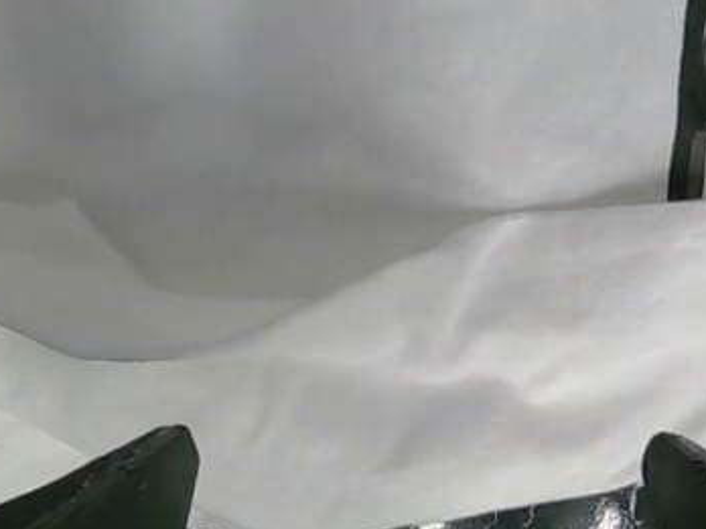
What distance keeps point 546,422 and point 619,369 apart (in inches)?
1.06

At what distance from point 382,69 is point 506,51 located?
0.030 metres

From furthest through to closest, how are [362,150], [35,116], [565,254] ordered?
[565,254] → [362,150] → [35,116]

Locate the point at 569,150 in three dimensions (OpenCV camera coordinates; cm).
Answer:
(5.6, -2.9, 20.6)

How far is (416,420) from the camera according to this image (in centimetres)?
21.1

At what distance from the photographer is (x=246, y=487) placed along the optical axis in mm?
199

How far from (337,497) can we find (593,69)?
0.128 meters

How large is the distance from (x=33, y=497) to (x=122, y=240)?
89 millimetres

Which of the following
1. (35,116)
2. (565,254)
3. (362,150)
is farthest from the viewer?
(565,254)

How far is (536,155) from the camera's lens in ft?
0.668

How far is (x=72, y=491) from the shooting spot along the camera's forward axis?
107 mm

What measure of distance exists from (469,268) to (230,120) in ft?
0.236

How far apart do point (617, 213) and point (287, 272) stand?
0.293ft

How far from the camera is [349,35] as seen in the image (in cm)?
18.0

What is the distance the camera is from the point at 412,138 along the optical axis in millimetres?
194

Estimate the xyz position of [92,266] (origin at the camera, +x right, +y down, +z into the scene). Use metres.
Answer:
(-0.059, 0.001, 0.186)

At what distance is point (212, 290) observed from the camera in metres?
0.196

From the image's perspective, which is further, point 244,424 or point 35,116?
point 244,424

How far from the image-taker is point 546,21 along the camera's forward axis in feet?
0.622

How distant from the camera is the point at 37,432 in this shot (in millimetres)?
184

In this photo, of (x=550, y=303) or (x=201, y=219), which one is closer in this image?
(x=201, y=219)

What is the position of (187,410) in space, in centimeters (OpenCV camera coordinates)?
(-3.9, 3.5, 19.0)
